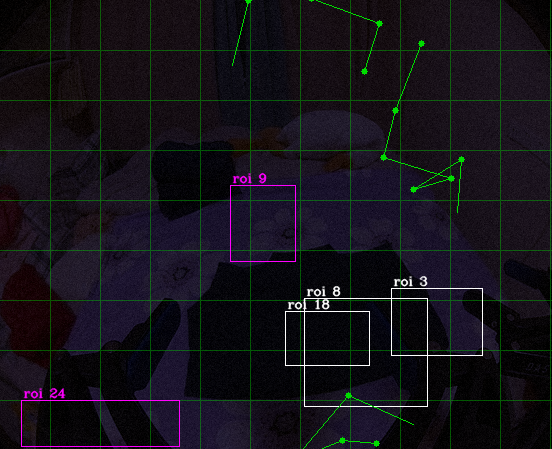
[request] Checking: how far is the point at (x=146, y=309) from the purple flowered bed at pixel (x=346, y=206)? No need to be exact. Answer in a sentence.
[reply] A string stretched from the point at (x=146, y=309) to the purple flowered bed at pixel (x=346, y=206) would measure 68 cm.
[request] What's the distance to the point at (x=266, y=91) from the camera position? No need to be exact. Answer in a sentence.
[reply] The point at (x=266, y=91) has a depth from the camera of 118 cm.
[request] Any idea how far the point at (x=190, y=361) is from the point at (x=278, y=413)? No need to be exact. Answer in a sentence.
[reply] In the real scene, the point at (x=190, y=361) and the point at (x=278, y=413) are separated by 19 cm, point to point.
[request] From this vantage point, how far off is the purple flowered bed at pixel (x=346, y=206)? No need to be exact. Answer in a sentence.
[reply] Seen from the camera, the purple flowered bed at pixel (x=346, y=206) lies at a depth of 73 cm.
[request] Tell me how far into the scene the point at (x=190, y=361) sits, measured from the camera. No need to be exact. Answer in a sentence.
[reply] From the lens, the point at (x=190, y=361) is about 34 cm away.
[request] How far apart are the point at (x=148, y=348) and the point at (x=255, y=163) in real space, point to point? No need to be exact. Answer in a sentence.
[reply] The 3D distance between the point at (x=148, y=348) and the point at (x=255, y=163) comes to 87 cm.
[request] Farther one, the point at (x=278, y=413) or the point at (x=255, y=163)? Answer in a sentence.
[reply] Depth comparison of the point at (x=278, y=413) and the point at (x=255, y=163): the farther is the point at (x=255, y=163).
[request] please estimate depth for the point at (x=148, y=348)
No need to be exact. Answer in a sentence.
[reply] The estimated depth of the point at (x=148, y=348) from the camera is 7 cm.
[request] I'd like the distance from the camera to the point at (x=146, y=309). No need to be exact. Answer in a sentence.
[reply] The camera sees the point at (x=146, y=309) at a depth of 44 cm.
